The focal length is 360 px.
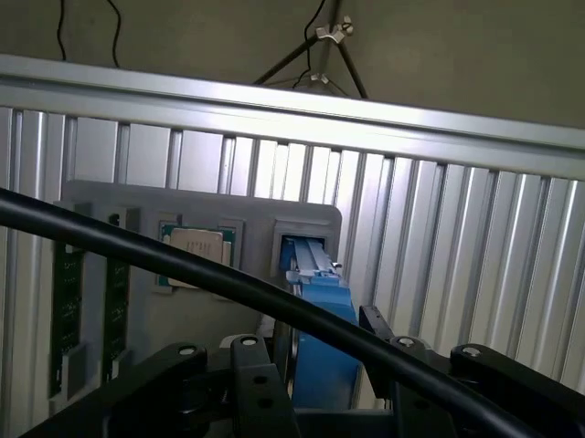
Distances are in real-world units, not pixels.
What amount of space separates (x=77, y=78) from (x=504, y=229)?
33.7 centimetres

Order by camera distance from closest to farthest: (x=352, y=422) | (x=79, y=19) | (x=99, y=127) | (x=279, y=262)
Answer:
(x=352, y=422)
(x=279, y=262)
(x=99, y=127)
(x=79, y=19)

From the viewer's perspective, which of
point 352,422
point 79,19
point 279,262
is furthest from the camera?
point 79,19

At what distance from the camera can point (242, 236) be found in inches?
10.31

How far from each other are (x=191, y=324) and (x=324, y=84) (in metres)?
0.882

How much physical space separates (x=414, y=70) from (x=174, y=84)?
104.0cm

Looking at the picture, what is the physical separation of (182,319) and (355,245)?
143mm

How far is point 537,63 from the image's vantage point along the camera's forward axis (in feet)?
3.674

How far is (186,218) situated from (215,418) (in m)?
0.182

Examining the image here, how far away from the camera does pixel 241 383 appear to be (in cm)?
8.3

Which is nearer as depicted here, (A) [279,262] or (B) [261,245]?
(A) [279,262]

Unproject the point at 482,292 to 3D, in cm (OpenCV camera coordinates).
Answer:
(14.7, 5.4, 27.7)

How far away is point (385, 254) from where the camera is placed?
0.273m

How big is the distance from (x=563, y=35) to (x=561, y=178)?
3.942 ft

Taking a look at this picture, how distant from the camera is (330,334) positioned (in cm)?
8.1

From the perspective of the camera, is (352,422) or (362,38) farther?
(362,38)

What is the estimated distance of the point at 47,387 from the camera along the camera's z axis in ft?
0.816

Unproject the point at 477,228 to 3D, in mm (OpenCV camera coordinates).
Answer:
(142, 4, 273)

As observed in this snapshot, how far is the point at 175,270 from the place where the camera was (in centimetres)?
7.2

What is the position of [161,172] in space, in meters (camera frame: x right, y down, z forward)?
(-0.097, -0.038, 0.265)

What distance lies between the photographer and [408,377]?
0.258 ft

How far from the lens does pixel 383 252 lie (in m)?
0.273

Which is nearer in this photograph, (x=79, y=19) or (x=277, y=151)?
(x=277, y=151)
